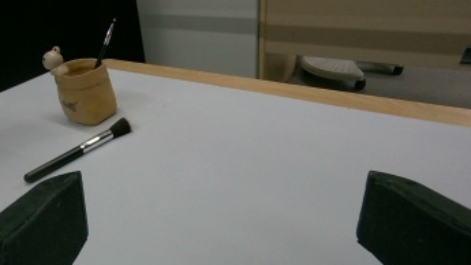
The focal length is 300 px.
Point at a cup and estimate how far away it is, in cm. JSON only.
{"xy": [88, 99], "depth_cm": 41.1}
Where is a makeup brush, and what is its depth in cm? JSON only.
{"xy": [119, 129], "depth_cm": 39.8}
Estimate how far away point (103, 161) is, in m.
0.361
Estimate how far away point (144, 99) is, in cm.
49.4
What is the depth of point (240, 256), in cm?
23.7
